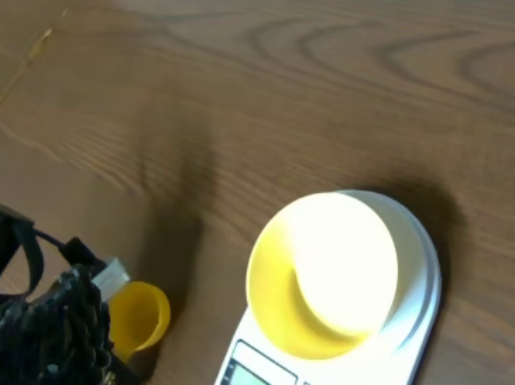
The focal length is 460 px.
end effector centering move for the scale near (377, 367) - 46 mm to the right and 227 mm down
